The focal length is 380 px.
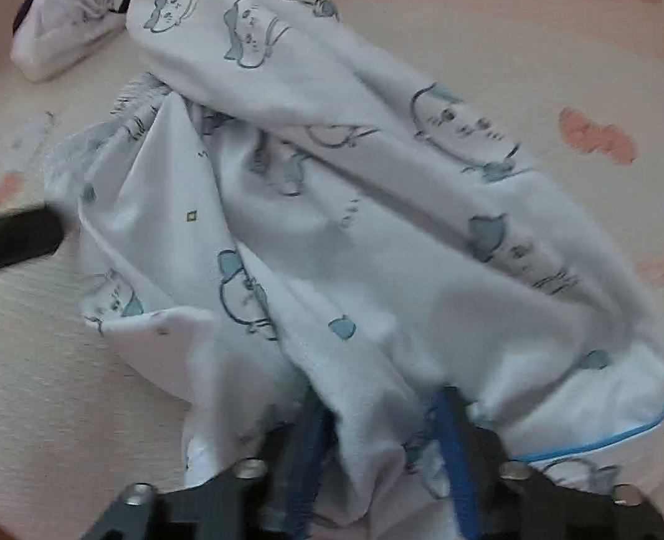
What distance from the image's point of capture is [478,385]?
132 mm

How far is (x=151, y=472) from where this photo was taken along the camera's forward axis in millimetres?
149

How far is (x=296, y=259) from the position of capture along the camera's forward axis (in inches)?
5.77

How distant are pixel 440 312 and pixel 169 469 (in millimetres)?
140

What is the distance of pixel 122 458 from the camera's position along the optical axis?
152mm

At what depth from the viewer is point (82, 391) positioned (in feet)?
0.540

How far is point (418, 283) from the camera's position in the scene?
5.31 inches

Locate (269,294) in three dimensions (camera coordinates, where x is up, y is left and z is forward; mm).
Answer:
(-8, 22, 134)

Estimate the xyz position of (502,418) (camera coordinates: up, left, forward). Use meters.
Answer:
(-0.055, -0.063, 0.125)

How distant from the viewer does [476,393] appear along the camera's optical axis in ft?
0.432

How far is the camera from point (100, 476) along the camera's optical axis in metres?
0.148

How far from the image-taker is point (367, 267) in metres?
0.141

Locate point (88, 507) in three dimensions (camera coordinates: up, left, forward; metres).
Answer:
(-0.119, 0.135, 0.144)
